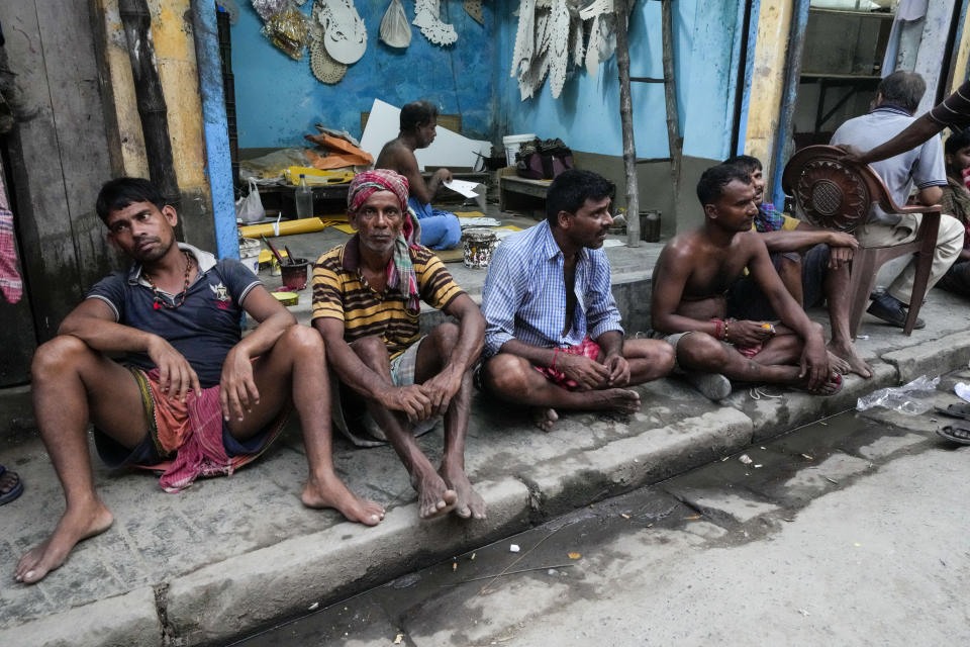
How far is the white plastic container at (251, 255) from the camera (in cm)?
487.5
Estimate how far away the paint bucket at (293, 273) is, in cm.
445.7
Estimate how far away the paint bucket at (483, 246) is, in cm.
544.1
